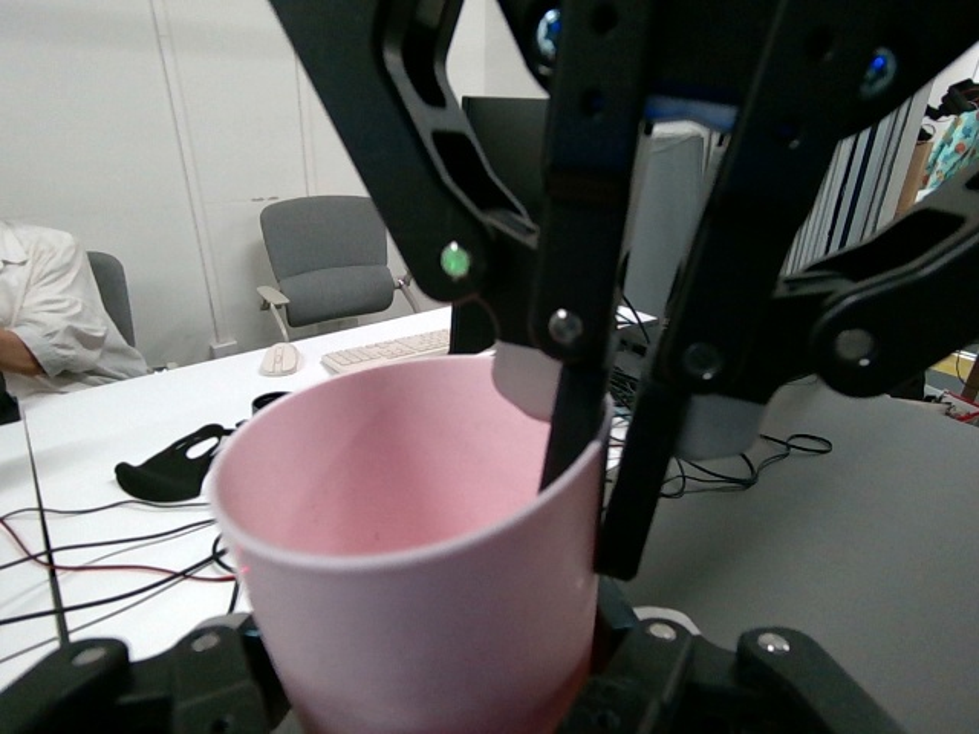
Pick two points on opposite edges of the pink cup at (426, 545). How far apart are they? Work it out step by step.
Physical span ≈ 5.5 cm
Edge pixels: (231, 545), (592, 545)
Span in pixels = 592 - 231 = 361 px
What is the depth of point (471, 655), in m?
0.084
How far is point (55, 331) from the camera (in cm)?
105.4
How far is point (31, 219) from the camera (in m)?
1.729
